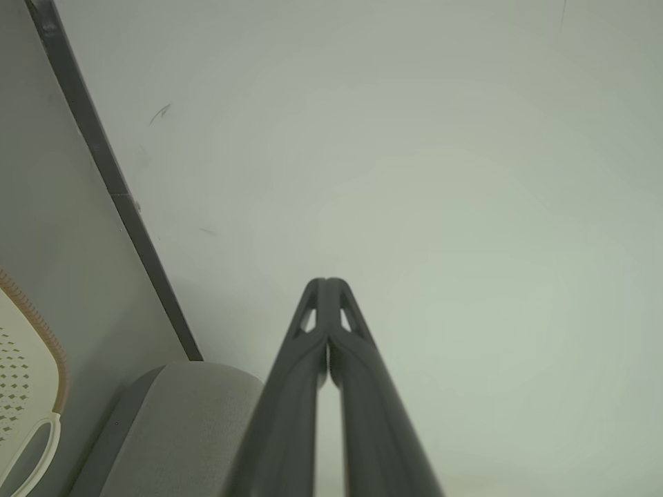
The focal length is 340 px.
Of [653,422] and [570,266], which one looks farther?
[653,422]

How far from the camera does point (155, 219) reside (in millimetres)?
778

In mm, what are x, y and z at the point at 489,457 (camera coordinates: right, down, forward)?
(613, 813, 1302)

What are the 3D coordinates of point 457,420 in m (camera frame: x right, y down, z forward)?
(0.438, 0.601, 1.178)

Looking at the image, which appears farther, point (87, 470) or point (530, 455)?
point (530, 455)

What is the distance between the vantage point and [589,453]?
1.237m

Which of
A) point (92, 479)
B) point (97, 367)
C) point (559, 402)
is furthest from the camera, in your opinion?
point (559, 402)

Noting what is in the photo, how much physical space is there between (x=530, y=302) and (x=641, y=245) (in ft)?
0.893

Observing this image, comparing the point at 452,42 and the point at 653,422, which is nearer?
the point at 452,42

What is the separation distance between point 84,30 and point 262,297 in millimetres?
667

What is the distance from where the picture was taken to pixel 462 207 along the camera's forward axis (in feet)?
2.397

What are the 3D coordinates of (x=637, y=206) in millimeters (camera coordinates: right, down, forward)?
(658, -89, 702)

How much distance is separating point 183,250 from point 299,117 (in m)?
0.436

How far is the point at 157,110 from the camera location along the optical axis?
2.103ft

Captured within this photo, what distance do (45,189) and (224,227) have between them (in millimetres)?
336

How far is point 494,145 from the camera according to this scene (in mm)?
653

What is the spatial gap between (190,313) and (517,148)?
35.34 inches

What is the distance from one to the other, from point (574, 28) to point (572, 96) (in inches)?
4.43

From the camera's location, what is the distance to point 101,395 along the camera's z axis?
0.709 m

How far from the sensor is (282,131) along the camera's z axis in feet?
2.164

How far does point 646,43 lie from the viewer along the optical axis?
538 millimetres

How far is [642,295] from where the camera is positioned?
82.8cm

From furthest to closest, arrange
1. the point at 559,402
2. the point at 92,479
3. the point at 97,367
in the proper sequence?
the point at 559,402 > the point at 97,367 > the point at 92,479
